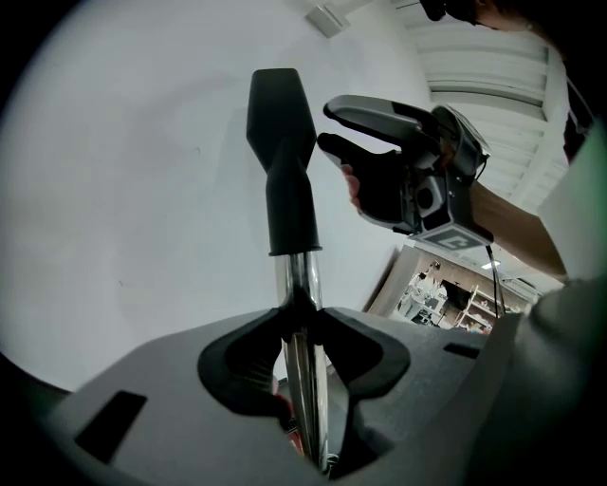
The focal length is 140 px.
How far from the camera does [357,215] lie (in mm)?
446

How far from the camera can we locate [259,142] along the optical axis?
10.1 centimetres

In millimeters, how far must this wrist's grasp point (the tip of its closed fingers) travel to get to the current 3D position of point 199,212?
208

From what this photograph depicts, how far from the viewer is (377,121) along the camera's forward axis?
8.9 cm

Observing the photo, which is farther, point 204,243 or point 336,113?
point 204,243

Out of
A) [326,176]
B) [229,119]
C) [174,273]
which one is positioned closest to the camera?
[229,119]

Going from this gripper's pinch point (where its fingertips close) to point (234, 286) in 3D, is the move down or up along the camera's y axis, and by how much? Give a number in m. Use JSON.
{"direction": "down", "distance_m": 0.037}

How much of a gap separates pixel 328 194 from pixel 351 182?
204mm

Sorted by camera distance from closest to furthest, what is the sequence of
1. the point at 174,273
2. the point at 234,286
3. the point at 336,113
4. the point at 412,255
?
the point at 336,113 → the point at 174,273 → the point at 234,286 → the point at 412,255

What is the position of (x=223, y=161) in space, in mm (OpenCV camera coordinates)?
(-120, -121, 183)

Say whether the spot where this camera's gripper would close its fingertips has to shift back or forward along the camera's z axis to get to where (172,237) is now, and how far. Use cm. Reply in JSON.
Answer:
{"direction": "forward", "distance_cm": 6.3}

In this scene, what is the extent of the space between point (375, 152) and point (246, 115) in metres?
0.409

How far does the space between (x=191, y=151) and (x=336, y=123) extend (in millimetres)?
304

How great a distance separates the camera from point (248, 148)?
0.646 ft

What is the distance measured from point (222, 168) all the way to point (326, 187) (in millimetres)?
227

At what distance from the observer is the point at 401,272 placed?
2.644 ft

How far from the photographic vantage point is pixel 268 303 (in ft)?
1.120

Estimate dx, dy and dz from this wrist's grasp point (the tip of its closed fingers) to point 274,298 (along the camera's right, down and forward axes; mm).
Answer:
(-81, 92, 238)

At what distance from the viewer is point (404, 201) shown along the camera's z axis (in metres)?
0.127

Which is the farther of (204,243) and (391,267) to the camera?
(391,267)

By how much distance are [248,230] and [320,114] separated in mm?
282

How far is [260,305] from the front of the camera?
1.072ft

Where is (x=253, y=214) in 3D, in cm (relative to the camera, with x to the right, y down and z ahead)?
(-8.8, -4.9, 24.4)

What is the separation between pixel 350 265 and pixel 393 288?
0.540 m

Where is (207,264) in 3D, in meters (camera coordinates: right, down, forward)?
(-0.167, 0.039, 0.221)

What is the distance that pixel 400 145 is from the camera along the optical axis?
0.332 feet

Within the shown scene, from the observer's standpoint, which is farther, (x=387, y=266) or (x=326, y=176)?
(x=387, y=266)
